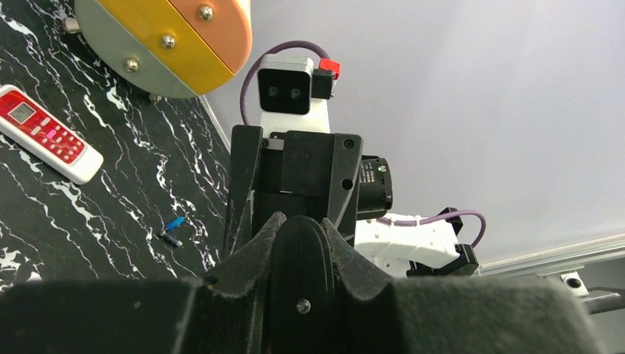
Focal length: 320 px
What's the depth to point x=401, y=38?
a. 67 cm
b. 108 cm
a
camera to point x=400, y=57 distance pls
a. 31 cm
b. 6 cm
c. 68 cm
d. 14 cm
c
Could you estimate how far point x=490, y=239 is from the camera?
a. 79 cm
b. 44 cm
a
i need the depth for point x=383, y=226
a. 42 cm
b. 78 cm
a
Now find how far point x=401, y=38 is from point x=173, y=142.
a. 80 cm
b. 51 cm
b
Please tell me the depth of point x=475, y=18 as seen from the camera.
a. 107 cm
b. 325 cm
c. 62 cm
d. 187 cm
c
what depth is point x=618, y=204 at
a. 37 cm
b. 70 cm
b
